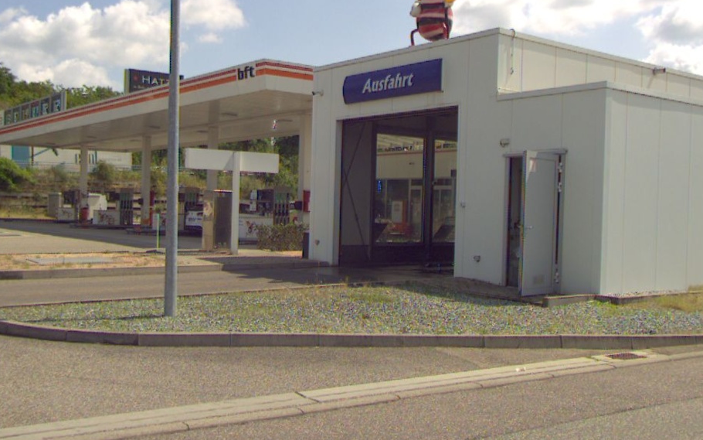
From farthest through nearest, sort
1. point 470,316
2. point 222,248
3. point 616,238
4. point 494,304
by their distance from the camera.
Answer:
point 222,248
point 616,238
point 494,304
point 470,316

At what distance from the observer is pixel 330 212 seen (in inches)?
688

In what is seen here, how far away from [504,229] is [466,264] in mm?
943

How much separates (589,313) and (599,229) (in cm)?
231

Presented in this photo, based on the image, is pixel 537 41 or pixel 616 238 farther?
pixel 537 41

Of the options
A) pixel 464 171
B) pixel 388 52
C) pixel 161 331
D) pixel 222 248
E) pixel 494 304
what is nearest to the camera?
pixel 161 331

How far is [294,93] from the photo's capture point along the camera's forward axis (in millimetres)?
25273

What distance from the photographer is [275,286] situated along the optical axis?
10871mm

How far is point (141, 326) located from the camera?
802cm

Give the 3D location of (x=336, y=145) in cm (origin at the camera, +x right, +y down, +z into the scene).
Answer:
(-38, -164, 1755)

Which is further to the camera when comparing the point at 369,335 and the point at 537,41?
the point at 537,41

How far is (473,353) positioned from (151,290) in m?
4.55

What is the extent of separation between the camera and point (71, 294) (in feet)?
34.8

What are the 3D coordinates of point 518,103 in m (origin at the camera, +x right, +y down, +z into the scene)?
(2.84, -1.95, 13.60)

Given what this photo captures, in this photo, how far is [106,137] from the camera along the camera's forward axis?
147ft

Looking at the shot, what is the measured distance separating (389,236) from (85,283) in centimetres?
954

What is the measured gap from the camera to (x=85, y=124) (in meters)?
37.3

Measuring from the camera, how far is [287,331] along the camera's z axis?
8.41m

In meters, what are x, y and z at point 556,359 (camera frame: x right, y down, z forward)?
(2.15, 1.42, 8.46)

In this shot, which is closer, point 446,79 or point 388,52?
point 446,79

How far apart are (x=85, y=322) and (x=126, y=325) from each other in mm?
449

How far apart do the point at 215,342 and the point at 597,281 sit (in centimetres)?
694

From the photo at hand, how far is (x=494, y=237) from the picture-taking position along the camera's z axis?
13974 mm
